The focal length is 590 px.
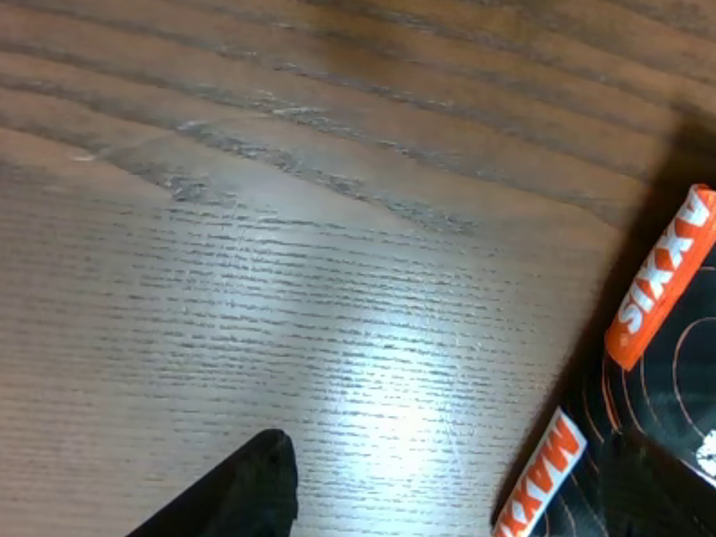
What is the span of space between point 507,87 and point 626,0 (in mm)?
42

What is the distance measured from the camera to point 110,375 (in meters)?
0.212

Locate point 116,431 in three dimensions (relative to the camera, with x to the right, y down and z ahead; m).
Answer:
(-0.083, 0.057, 0.222)

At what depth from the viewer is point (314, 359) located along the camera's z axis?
209 mm

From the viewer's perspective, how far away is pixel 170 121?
17.5 cm

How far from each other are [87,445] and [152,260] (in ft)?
0.258

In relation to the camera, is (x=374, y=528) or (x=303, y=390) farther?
(x=374, y=528)

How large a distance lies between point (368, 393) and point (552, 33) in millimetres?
136

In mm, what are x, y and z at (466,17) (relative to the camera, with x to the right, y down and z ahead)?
(31, -71, 160)

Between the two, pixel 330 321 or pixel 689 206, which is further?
pixel 330 321

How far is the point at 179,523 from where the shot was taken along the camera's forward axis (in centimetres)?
6.7

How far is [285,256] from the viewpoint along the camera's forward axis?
193 mm

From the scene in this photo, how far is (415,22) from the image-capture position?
16.1cm

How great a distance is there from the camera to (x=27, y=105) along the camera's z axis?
0.571 feet

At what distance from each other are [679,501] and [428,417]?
15.7 centimetres

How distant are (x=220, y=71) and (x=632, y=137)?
0.125 m

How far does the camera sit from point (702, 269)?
160mm

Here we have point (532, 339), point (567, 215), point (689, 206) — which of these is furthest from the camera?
point (532, 339)

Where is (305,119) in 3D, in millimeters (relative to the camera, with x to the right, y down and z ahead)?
(-14, -43, 174)

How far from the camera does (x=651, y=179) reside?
0.179m

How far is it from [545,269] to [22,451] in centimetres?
19.3

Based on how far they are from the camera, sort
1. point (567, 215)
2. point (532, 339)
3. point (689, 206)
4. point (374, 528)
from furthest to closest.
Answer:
point (374, 528) > point (532, 339) > point (567, 215) > point (689, 206)

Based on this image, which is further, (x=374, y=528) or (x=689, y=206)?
(x=374, y=528)
